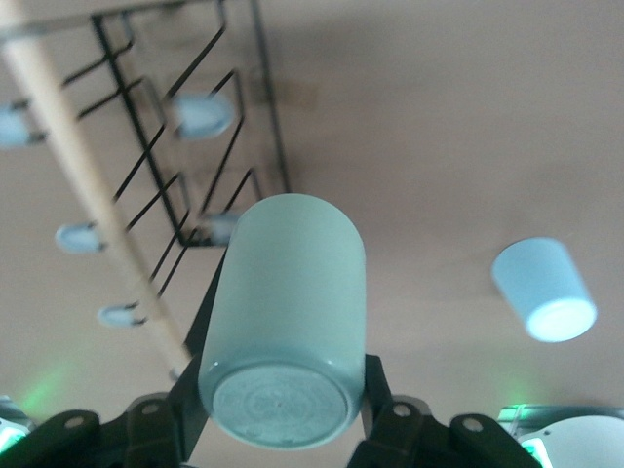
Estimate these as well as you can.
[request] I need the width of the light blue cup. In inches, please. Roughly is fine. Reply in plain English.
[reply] For the light blue cup, the width is 3 inches.
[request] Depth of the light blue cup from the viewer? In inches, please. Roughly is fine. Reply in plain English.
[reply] The photo places the light blue cup at a depth of 13 inches.
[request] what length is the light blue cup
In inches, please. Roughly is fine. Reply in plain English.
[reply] From one end to the other, the light blue cup is roughly 4 inches.
